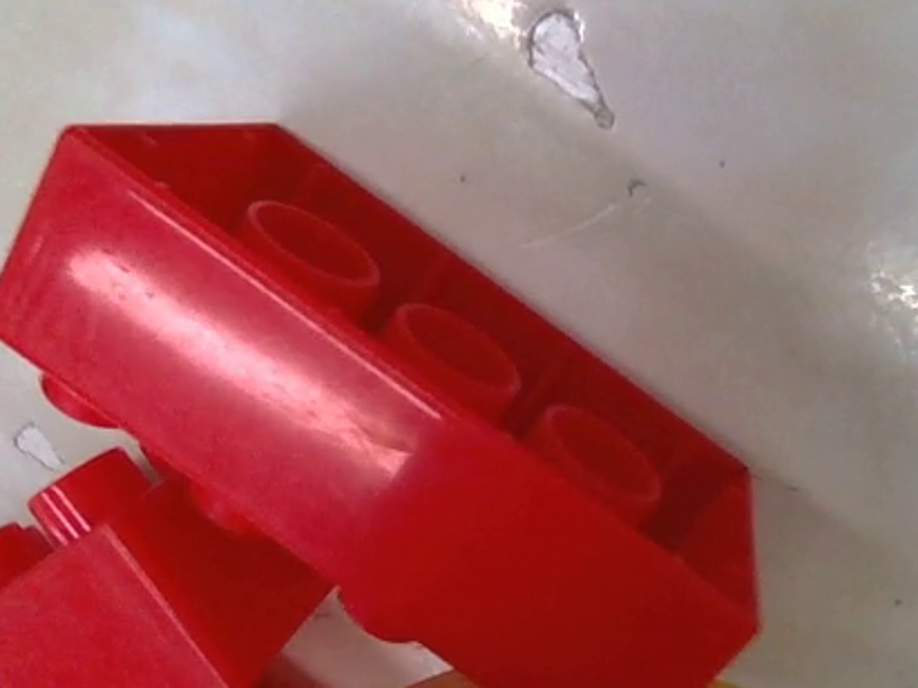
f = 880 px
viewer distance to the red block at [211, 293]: 65mm.
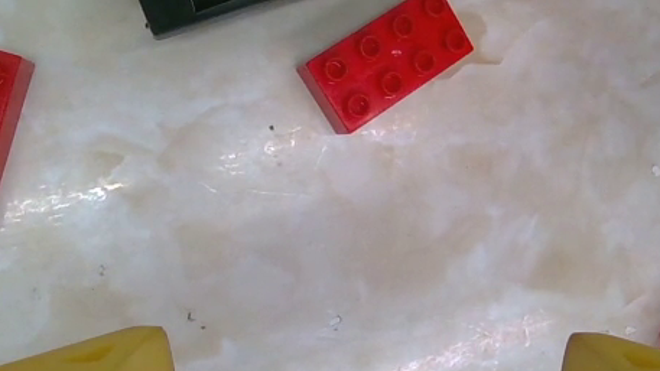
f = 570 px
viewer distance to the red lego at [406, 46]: 223mm.
